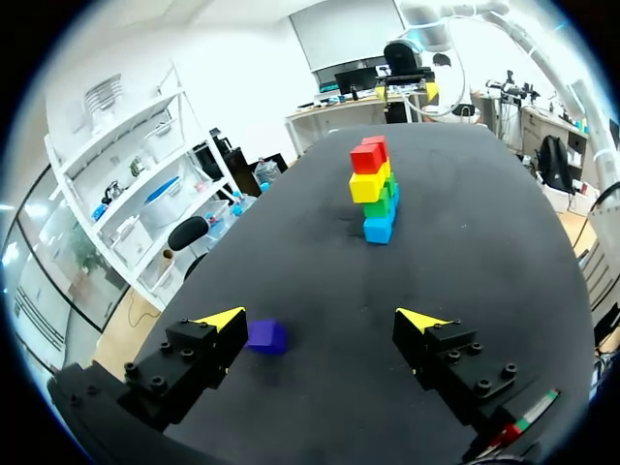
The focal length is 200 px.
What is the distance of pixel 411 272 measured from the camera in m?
0.222

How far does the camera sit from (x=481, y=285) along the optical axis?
0.563 feet

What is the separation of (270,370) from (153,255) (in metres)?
1.375

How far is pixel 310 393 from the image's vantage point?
151mm

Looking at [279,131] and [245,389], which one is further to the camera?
[279,131]

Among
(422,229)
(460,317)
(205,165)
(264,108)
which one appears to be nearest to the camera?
(460,317)

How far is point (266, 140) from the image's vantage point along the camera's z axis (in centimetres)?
252.1

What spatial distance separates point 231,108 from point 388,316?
8.799 feet

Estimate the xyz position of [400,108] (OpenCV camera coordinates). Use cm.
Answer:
(98.1, -155.2, 195.8)

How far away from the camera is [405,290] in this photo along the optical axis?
0.681 ft

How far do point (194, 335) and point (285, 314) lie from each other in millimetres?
181

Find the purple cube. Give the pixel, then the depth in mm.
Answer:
(266, 336), 183 mm

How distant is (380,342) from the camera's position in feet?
0.570

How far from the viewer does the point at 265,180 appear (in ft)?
6.874

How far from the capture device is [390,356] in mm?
160

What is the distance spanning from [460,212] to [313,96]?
140.56 inches

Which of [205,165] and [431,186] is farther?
[205,165]

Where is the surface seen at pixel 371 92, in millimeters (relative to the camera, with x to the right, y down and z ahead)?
(734, -2024, 2271)
